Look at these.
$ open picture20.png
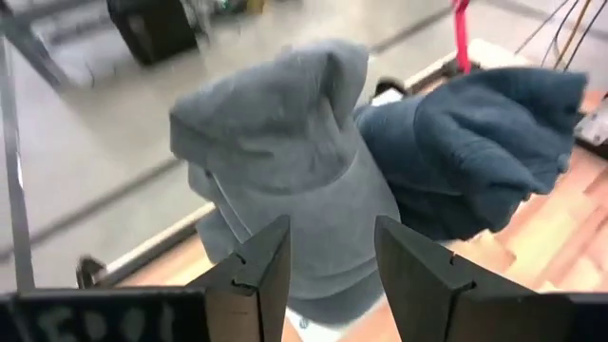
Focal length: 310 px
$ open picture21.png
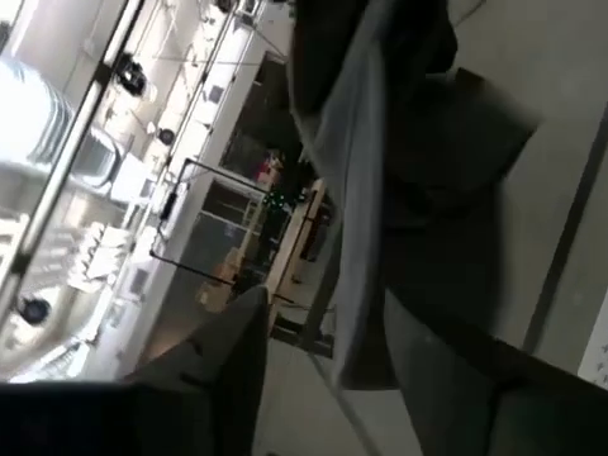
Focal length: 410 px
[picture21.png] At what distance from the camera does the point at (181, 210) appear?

164.4 inches

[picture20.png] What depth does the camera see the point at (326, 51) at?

9.6 inches

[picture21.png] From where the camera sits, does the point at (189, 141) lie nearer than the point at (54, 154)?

no

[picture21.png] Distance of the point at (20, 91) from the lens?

79.0 inches

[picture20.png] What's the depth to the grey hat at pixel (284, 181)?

10.4 inches

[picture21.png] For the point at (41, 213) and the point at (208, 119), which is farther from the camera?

the point at (208, 119)

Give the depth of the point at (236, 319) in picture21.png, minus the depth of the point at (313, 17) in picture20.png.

-101.6 inches

